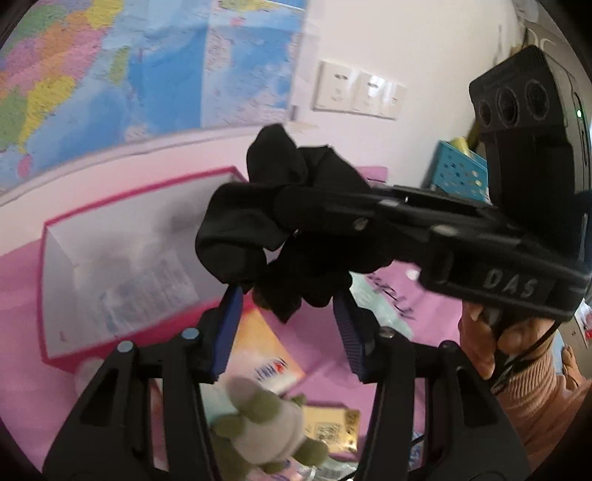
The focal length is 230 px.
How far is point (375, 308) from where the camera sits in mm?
282

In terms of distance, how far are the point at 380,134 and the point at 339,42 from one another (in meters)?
0.239

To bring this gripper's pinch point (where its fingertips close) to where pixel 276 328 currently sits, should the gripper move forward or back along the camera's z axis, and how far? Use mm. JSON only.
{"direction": "forward", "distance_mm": 118}

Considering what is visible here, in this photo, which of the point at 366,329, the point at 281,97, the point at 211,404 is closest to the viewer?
the point at 366,329

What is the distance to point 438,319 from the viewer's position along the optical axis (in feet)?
0.912

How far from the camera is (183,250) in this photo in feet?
0.950

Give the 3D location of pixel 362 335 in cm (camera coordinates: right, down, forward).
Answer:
(2.7, 3.6, 7.3)

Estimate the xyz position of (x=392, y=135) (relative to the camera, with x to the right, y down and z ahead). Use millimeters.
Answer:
(249, -233, 467)

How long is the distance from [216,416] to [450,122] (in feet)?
3.025

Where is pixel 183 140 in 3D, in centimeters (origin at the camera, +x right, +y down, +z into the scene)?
(-13.8, -12.5, 26.2)

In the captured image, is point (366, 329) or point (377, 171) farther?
point (377, 171)

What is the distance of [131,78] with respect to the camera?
0.167 metres

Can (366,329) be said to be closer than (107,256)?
Yes

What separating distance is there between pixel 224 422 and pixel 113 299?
19.8 centimetres

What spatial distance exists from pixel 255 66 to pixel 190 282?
29.0cm

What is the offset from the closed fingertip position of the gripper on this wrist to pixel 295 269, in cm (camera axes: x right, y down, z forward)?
(0.4, -1.7, -1.9)

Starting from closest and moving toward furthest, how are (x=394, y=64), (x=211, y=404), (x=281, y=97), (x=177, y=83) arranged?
(x=211, y=404) → (x=177, y=83) → (x=281, y=97) → (x=394, y=64)

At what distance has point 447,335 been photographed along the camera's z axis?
256mm

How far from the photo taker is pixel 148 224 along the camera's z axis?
27.0cm

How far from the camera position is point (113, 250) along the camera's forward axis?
25.5cm

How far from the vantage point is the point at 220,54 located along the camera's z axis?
20.5 cm

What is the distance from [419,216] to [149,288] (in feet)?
0.919

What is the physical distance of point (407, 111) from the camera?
17.12 inches

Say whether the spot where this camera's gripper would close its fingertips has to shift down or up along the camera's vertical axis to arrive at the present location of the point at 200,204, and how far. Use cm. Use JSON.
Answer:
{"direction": "up", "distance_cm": 7.6}

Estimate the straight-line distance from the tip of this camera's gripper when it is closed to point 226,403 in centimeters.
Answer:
10.9

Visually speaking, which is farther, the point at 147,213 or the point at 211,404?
the point at 147,213

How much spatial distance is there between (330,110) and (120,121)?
1.058 feet
